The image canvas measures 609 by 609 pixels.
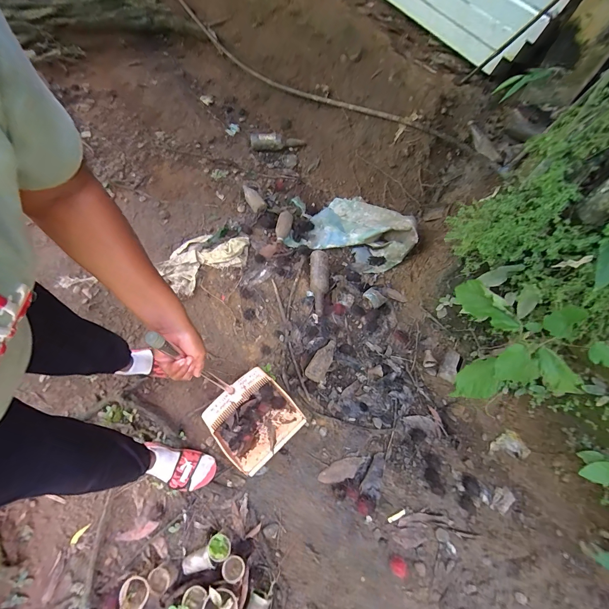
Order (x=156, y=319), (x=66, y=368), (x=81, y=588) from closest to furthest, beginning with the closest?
(x=156, y=319), (x=66, y=368), (x=81, y=588)

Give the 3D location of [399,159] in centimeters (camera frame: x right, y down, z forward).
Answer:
(47.5, -72.6, 153.8)

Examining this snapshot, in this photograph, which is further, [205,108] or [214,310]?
[205,108]

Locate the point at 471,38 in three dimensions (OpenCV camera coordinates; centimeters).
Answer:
(96.0, -153.2, 177.0)

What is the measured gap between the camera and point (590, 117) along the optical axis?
0.579 metres

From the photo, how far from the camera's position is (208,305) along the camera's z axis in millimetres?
1343

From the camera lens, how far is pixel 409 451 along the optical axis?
1.104 m

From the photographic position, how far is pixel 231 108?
2.003m

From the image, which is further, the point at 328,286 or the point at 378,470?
the point at 328,286

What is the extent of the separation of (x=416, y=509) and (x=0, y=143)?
1281 millimetres

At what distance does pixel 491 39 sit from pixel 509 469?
87.26 inches

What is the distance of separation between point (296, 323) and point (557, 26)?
1656 millimetres

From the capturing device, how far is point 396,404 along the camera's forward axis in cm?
116.3

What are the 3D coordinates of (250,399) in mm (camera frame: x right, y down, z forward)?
(-188, 331, 1073)

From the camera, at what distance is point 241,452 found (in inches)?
40.49

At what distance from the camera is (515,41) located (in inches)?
49.41

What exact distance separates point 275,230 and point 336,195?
40.4 centimetres

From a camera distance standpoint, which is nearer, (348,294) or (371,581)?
(371,581)

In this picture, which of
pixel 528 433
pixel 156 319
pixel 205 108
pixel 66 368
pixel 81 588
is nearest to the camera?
pixel 156 319

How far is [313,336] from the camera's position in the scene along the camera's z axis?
125.3 cm

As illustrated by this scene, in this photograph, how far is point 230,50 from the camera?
2098 millimetres

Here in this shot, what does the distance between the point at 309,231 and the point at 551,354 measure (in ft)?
3.700

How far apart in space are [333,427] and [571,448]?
2.679ft
